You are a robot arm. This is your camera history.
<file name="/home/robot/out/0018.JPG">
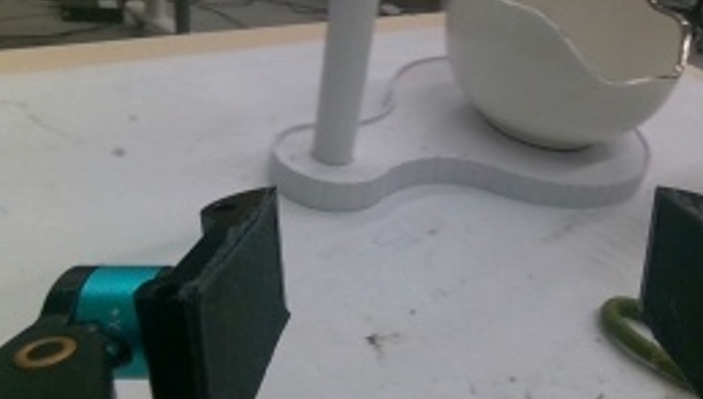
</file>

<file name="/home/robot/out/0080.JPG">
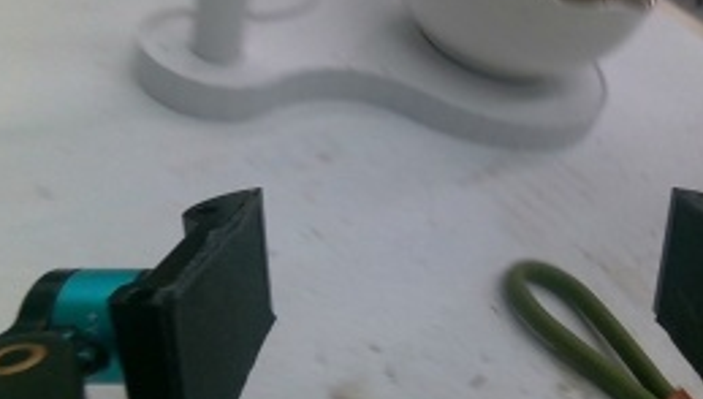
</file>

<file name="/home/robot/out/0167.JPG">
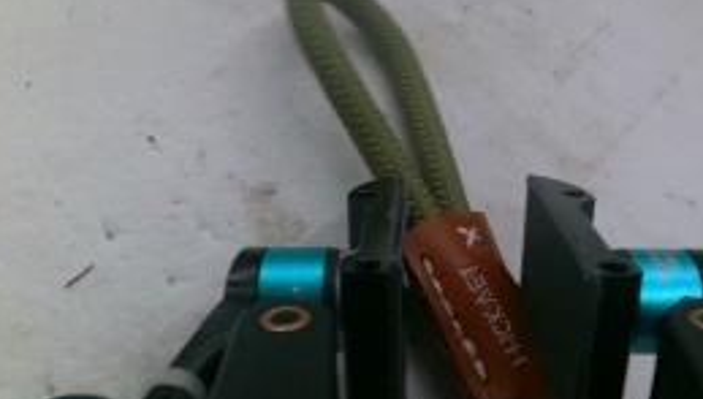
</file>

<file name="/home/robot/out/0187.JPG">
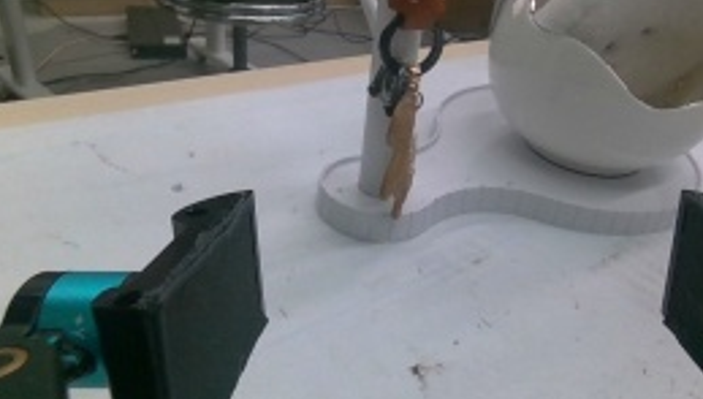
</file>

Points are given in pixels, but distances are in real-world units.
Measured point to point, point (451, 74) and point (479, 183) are 7.7in apart.
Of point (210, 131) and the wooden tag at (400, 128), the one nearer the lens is the wooden tag at (400, 128).
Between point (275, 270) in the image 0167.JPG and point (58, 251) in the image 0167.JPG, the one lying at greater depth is point (58, 251) in the image 0167.JPG.
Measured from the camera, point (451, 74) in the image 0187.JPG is 19.0in away.
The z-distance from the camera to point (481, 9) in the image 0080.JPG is 9.8in.
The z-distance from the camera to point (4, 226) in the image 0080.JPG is 6.9in.
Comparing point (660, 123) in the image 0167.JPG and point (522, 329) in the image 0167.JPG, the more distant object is point (660, 123) in the image 0167.JPG.
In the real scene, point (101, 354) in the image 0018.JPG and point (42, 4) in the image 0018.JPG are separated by 92.4in, point to point.
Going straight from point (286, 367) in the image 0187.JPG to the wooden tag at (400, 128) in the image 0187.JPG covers 4.6in.
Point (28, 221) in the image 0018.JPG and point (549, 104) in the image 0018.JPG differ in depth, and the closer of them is point (28, 221) in the image 0018.JPG.
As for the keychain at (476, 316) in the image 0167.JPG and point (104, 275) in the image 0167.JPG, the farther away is point (104, 275) in the image 0167.JPG.
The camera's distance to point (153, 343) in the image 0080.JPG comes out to 2.8in.
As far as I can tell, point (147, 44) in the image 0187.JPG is 84.2in from the camera.
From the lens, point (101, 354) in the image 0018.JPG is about 2.7in away.
